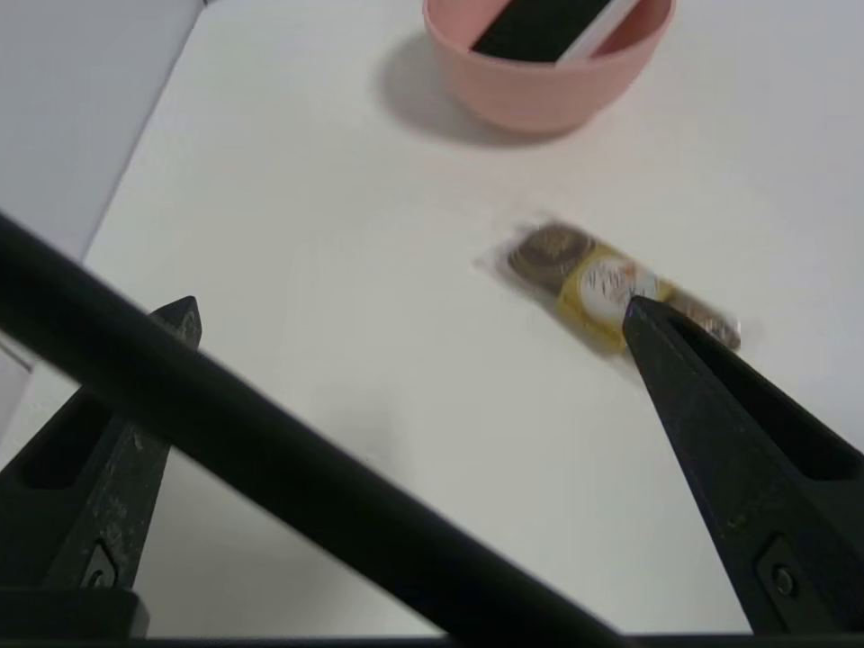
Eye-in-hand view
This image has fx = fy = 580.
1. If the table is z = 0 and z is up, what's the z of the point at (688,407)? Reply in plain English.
Its height is 169 mm.
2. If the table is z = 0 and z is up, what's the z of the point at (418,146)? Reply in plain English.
It's 0 mm up.
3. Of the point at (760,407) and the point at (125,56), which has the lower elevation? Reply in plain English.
The point at (125,56) is lower.
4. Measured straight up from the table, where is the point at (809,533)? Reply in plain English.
It's 186 mm up.
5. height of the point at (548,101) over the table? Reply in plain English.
It's 47 mm up.
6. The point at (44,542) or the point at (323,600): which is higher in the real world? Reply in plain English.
The point at (44,542) is higher.
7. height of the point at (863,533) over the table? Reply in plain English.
Its height is 190 mm.
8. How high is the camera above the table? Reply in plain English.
It's 267 mm up.
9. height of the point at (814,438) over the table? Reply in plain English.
It's 181 mm up.
